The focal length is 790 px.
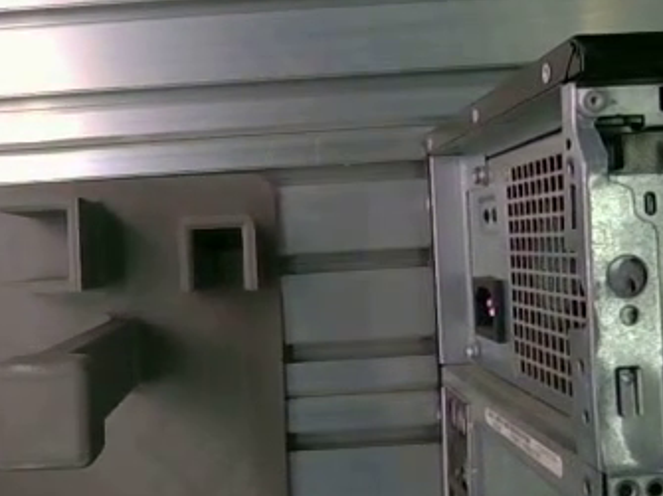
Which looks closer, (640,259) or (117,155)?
(640,259)

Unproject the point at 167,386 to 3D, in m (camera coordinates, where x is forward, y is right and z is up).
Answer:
(0.343, -0.073, -0.062)

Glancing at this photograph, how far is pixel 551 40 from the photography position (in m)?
0.364

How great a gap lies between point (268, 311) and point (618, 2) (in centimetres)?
21.1

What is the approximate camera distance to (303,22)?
0.354 metres

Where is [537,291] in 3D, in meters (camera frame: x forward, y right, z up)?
(0.265, 0.067, -0.014)

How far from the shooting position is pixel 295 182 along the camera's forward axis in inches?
13.92

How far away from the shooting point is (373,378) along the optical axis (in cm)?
35.6

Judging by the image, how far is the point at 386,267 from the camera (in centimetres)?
35.8

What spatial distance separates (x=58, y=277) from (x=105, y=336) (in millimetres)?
59

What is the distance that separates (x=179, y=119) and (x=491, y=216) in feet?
0.469

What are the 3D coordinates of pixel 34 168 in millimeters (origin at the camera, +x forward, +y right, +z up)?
(343, -135, 36)

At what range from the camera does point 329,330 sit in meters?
0.354

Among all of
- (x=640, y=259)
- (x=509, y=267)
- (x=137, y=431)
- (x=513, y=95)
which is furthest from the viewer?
(x=137, y=431)

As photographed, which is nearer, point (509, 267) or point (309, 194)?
point (509, 267)

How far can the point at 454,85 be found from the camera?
36.0cm

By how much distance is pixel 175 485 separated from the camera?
34.3cm

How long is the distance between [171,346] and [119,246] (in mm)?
50

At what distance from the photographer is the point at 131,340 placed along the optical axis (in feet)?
1.062

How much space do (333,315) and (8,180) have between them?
0.523ft

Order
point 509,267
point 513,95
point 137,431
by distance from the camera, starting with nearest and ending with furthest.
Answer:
1. point 513,95
2. point 509,267
3. point 137,431

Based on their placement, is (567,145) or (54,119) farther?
(54,119)
